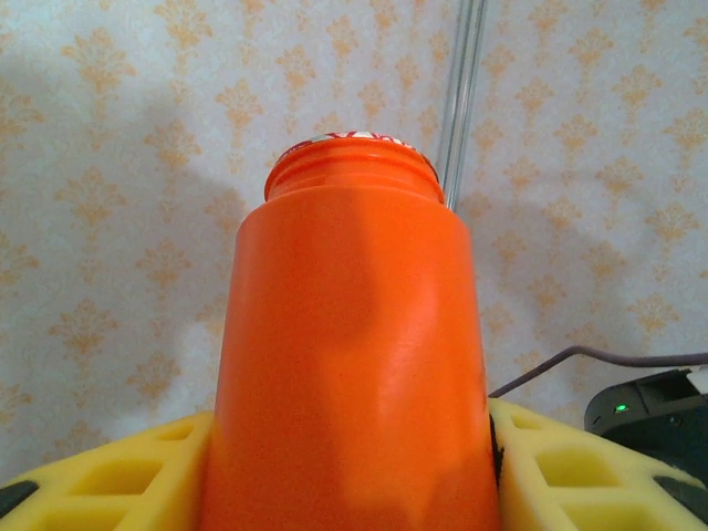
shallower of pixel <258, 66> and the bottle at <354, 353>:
the bottle at <354, 353>
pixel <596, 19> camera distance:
62 cm
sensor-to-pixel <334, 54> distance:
57 cm
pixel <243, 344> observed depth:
7 cm
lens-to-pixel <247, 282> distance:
8 cm
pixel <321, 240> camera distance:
7 cm
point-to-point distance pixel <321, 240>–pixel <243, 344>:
2 cm
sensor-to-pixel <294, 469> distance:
6 cm
